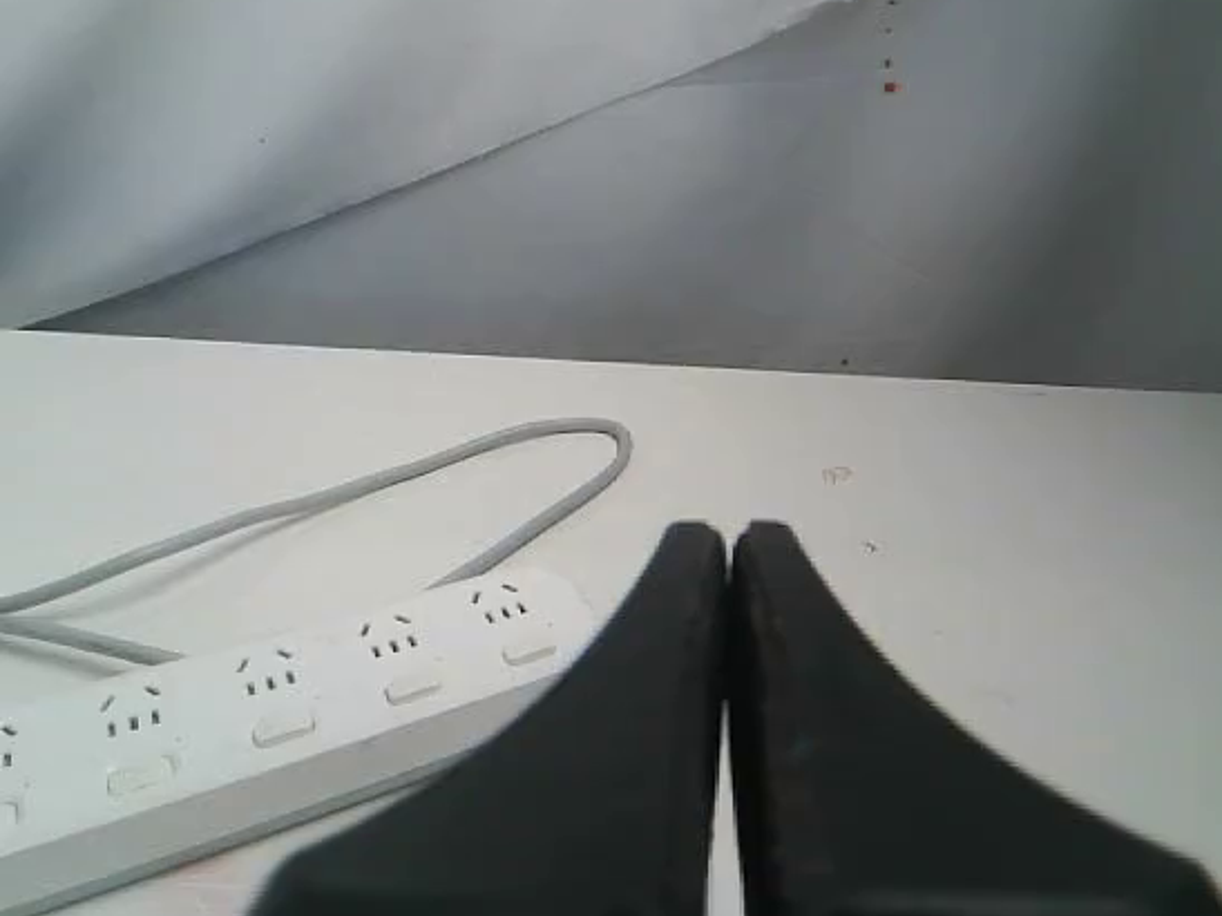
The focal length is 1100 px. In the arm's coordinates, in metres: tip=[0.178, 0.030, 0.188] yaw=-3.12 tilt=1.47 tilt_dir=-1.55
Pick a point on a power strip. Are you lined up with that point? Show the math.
Power strip: at (150, 769)
Where the gripper would land if lowered straight down: below the picture
Gap right in the picture ≈ -0.166 m
Gap up in the picture ≈ 0.159 m
Picture right, in the arm's axes = (cos(yaw), sin(yaw)) = (cos(-3.12), sin(-3.12)) = (-1.000, -0.022)
Picture up, in the arm's axes = (-sin(yaw), cos(yaw)) = (0.022, -1.000)
Move = gap right * picture right + gap up * picture up = -0.166 * (-1.000, -0.022) + 0.159 * (0.022, -1.000) = (0.169, -0.155) m
Goal = tip + move = (0.178, 0.030) + (0.169, -0.155) = (0.347, -0.125) m
Length of the move = sqrt(0.169^2 + (-0.155)^2) = 0.229 m
Lined up (within 0.02 m)? 0.229 >= 0.02, so no
